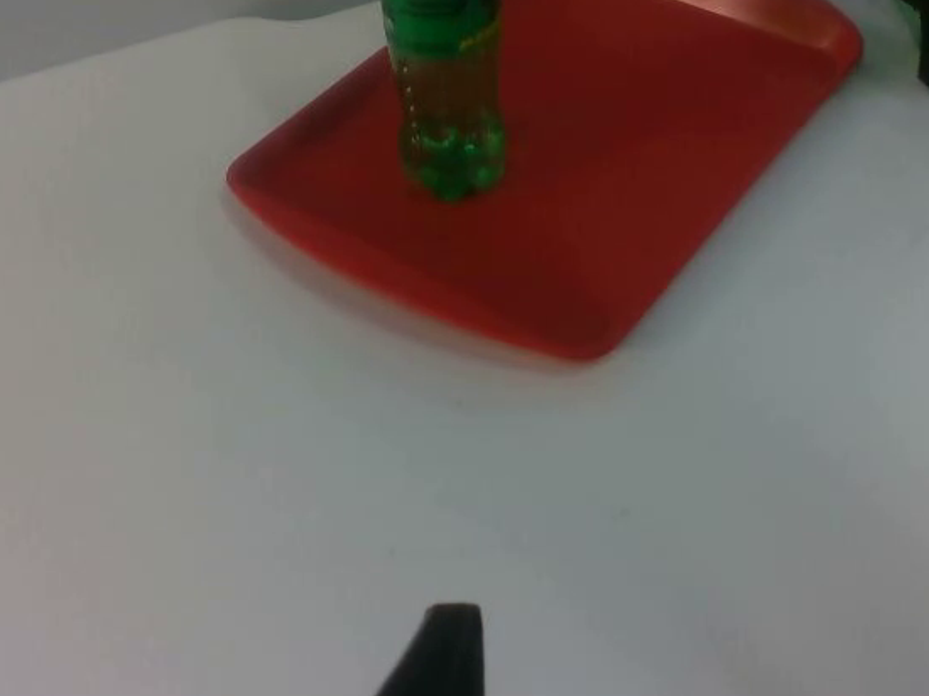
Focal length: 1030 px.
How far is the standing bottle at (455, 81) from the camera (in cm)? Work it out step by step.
Real size ≈ 5.4 cm
Opposite edges: (396, 83), (498, 80)
Size in the image = √((498 − 396)² + (83 − 80)²) = 102 px
Depth = focal length × real size ÷ size in the image = 1030 × 5.4 ÷ 102 = 54.5 cm
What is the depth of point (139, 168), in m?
0.621
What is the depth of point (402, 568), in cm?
44.5
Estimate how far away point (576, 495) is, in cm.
46.9
